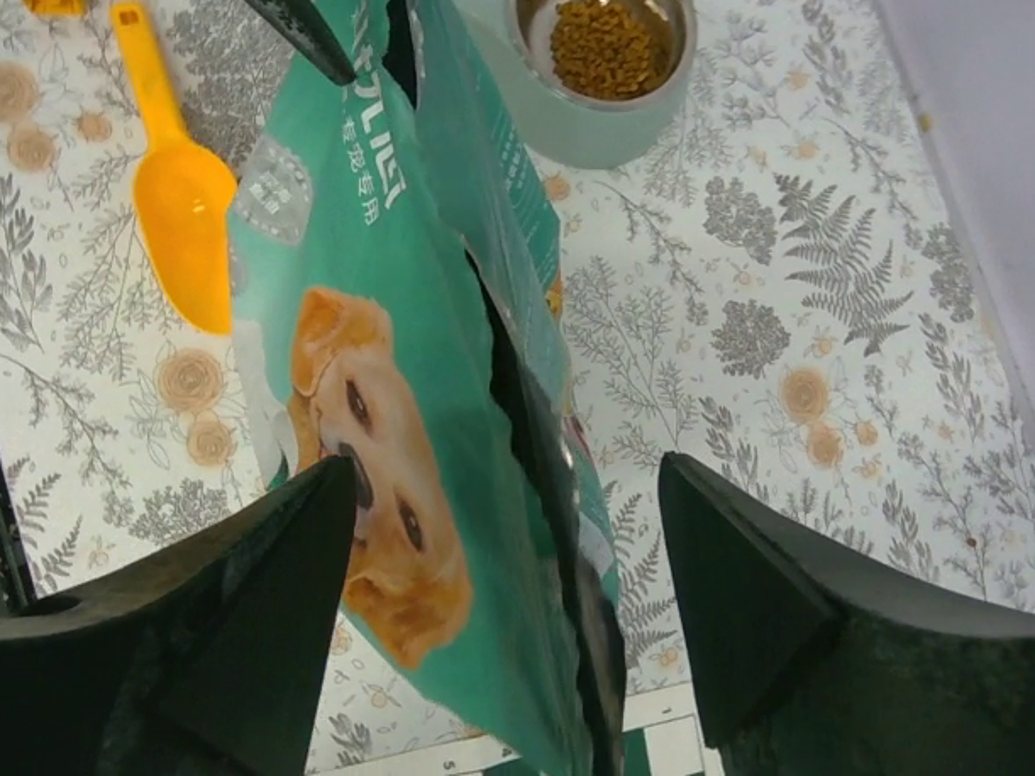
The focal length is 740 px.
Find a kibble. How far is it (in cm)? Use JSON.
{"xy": [605, 46], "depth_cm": 52.2}
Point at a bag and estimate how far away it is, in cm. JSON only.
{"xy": [400, 348], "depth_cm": 17.8}
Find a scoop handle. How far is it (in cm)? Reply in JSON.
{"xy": [136, 39], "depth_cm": 44.8}
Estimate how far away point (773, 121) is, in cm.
56.9
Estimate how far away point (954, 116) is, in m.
0.59
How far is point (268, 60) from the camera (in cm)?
49.2
